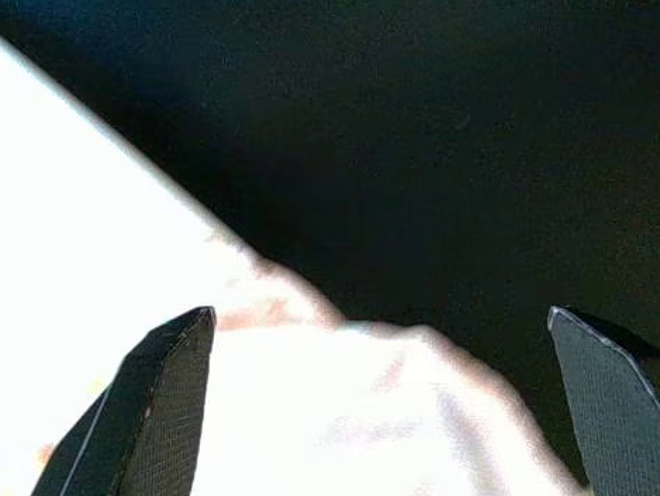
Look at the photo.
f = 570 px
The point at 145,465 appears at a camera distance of eight centimetres.
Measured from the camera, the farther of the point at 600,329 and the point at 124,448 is the point at 600,329.
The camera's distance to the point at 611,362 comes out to nine centimetres.
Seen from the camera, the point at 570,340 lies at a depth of ten centimetres.
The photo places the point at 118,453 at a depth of seven centimetres.
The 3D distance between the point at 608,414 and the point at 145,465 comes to seven centimetres.
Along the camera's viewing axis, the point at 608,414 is nine centimetres out.
